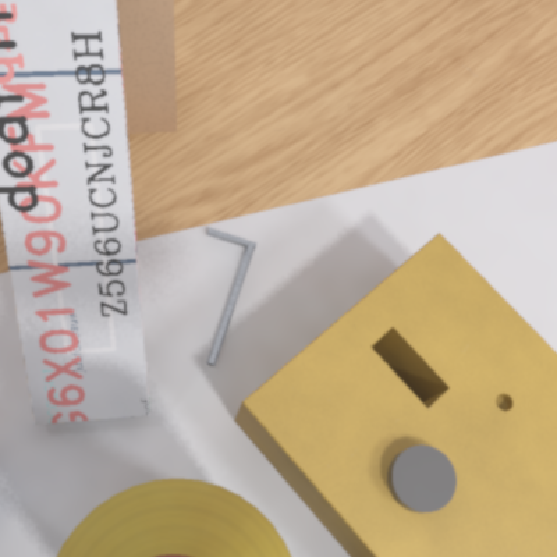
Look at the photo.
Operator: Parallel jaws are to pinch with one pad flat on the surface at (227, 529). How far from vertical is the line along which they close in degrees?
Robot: 60 degrees.
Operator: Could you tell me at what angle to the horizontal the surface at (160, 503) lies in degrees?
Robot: 60 degrees.
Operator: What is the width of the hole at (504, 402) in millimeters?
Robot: 7 millimeters.
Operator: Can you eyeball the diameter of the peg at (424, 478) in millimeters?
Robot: 23 millimeters.
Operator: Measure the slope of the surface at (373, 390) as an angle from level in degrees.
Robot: 0 degrees.
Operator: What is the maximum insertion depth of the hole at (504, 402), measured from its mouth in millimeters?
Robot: 5 millimeters.
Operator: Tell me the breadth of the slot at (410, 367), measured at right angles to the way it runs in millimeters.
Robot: 12 millimeters.
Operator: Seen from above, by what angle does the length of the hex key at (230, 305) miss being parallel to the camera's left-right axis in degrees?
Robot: 73 degrees.
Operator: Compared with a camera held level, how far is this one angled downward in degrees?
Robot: 70 degrees.
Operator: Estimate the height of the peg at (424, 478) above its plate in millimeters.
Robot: 7 millimeters.
